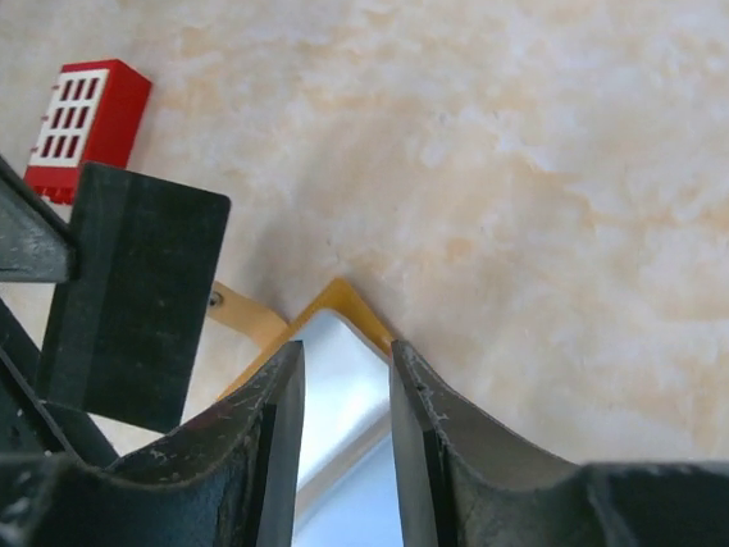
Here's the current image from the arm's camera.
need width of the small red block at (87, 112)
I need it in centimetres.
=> Approximately 6.9 centimetres.
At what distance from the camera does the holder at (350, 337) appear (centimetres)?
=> It's roughly 25.5 centimetres from the lens.
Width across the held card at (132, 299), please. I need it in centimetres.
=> I'd estimate 4.9 centimetres.
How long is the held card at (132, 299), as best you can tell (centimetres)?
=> I make the held card at (132, 299) about 8.4 centimetres.
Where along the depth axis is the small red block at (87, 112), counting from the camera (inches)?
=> Looks like 14.8 inches.
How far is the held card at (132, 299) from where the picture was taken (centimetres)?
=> Looks like 18.9 centimetres.
